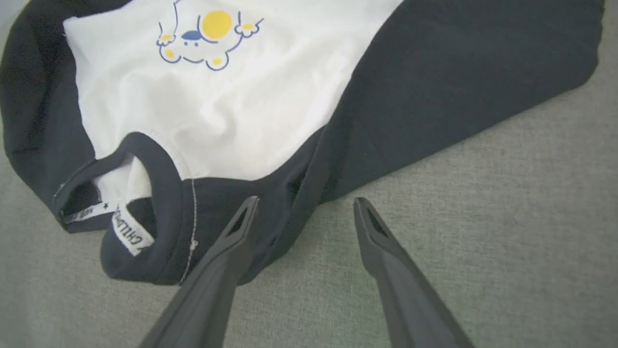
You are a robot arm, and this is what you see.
The real-world distance between the spot at pixel (298, 100) and the spot at pixel (107, 20) is approximately 20.0 centimetres.
Relative to the camera, the spot at pixel (486, 235) sits at a depth of 12.7 centimetres.
In camera coordinates, the spot at pixel (358, 127) has a depth of 15.3 centimetres.
